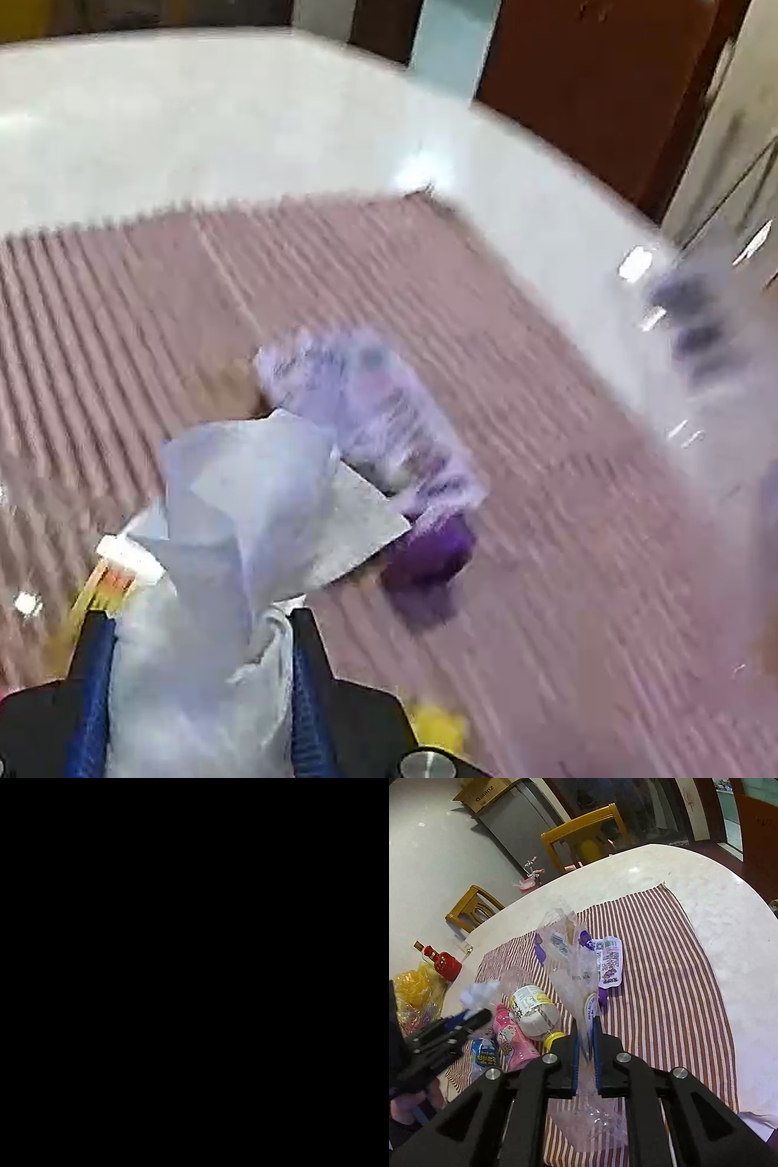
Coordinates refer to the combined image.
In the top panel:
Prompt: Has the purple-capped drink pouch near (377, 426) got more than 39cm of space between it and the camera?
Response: No

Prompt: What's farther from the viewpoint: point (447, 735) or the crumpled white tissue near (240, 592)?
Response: Point (447, 735) is further.

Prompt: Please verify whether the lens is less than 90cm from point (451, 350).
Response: Yes

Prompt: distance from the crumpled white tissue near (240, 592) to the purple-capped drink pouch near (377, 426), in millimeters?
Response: Somewhere around 195mm.

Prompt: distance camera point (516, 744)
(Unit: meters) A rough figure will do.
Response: Around 0.23m.

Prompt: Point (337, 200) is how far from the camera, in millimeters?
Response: Approximately 454mm.

